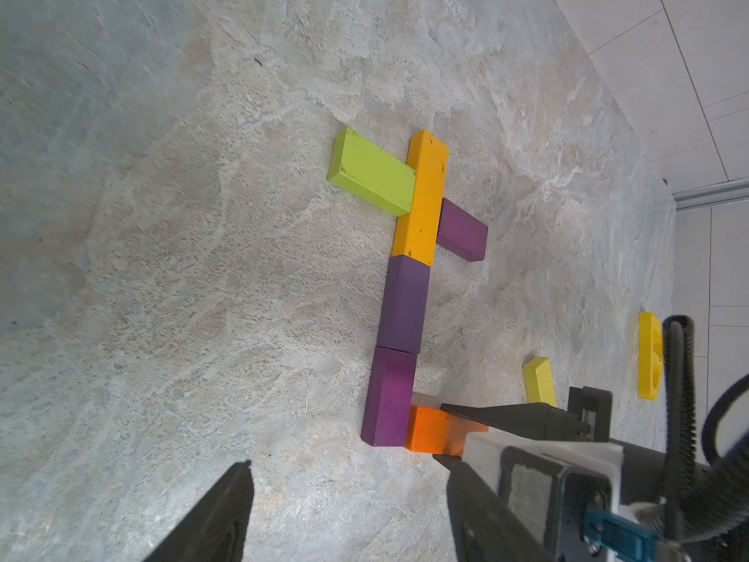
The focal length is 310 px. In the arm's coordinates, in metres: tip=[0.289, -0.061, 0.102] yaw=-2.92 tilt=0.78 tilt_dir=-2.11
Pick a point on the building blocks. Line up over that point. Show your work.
Building blocks: pixel (404, 301)
Spot straight below the gripper: (258, 406)
Error right in the picture: about 0.093 m
Error up in the picture: about 0.055 m
Picture right, in the arm's axes = (cos(yaw), sin(yaw)) = (cos(-2.92), sin(-2.92)) = (-0.976, -0.220)
Picture up, in the arm's axes = (-sin(yaw), cos(yaw)) = (0.220, -0.976)
Move = error right * picture right + error up * picture up = 0.093 * (-0.976, -0.220) + 0.055 * (0.220, -0.976) = (-0.079, -0.074) m
New position = tip + move = (0.289, -0.061) + (-0.079, -0.074) = (0.210, -0.135) m
Length of the move = sqrt((-0.079)^2 + (-0.074)^2) = 0.108 m
Lined up before the move (within 0.02 m)? 0.108 >= 0.02, so no
